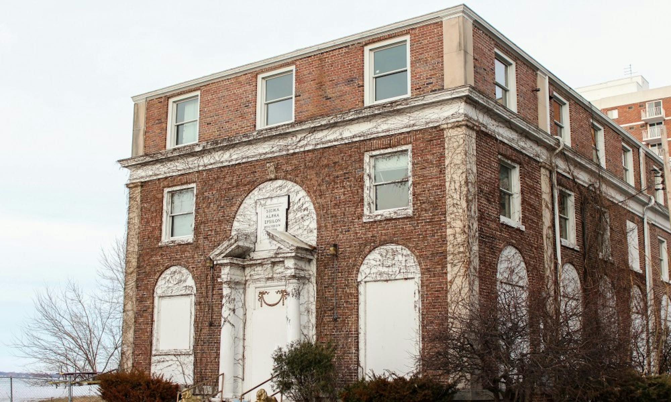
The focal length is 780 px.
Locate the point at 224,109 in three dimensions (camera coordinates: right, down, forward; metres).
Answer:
(-3.27, -2.71, 23.08)

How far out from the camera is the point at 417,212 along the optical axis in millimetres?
18484

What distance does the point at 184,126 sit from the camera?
952 inches

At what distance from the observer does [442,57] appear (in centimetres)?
1900

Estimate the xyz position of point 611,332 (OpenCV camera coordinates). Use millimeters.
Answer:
(5683, 2722, 16094)

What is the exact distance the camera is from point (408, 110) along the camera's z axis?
19031 millimetres

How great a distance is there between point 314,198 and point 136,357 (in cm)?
762

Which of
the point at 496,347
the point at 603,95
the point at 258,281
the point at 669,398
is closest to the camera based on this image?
the point at 496,347

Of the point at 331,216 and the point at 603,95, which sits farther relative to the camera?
the point at 603,95

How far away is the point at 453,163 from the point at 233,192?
696 cm

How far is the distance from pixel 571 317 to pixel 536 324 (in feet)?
2.56

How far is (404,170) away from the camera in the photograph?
19.2 m

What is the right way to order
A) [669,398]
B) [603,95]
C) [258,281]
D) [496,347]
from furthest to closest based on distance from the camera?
[603,95] → [258,281] → [669,398] → [496,347]

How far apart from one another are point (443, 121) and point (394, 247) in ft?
10.6

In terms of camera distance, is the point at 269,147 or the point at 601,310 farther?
the point at 269,147

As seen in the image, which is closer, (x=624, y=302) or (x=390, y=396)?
(x=390, y=396)

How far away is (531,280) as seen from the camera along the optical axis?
2020 centimetres

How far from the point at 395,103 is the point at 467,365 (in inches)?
268

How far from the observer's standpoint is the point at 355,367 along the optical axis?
18672mm

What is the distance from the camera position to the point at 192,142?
78.1ft

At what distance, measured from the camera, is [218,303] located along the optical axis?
21.5 metres

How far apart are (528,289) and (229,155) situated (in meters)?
9.53

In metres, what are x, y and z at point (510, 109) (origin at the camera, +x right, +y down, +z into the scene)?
(4.53, -2.37, 20.27)
